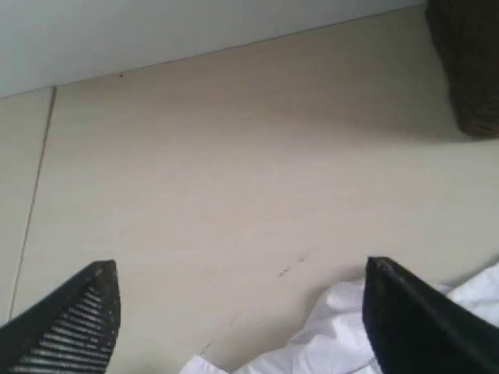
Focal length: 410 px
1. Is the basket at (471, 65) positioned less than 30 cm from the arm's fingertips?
No
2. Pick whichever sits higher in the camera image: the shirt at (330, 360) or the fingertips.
The fingertips
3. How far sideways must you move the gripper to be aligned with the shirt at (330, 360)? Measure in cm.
Right 8.8 cm
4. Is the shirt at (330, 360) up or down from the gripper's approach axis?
Down
